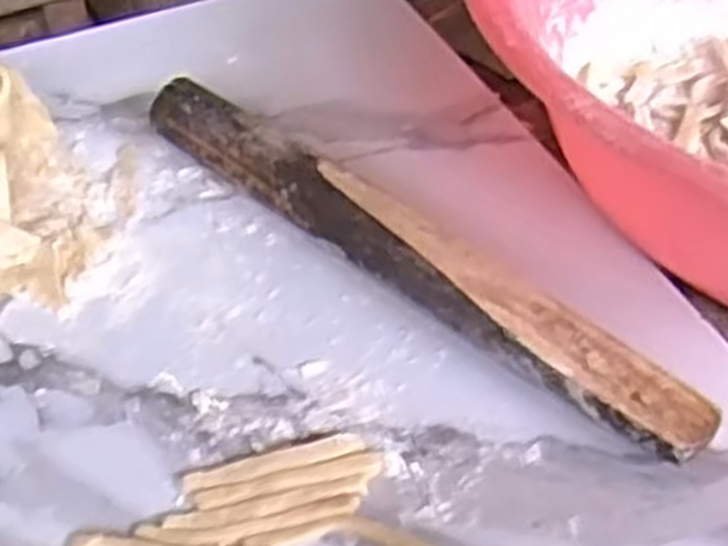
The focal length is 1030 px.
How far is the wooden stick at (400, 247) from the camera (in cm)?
47.2
